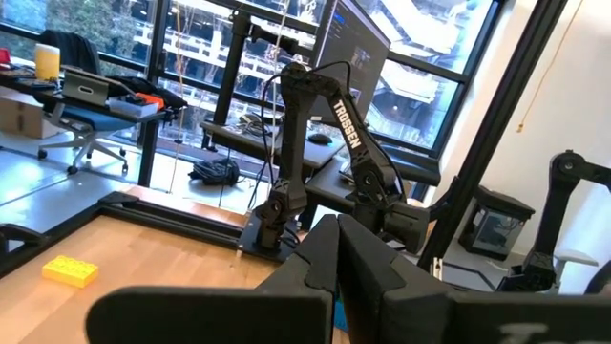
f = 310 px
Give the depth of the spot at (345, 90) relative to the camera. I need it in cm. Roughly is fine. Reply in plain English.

The range from the camera to the spot at (345, 90) is 60cm.

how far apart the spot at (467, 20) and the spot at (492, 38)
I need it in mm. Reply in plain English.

Taking depth into account, the spot at (467, 20) and the spot at (492, 38) are 326mm apart.

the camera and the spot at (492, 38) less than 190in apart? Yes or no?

yes

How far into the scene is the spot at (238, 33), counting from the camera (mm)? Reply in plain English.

In camera coordinates, the spot at (238, 33) has a depth of 1070mm.

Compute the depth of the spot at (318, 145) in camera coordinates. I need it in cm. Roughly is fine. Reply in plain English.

The spot at (318, 145) is at a depth of 134cm.

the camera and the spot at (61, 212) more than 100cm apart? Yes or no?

yes

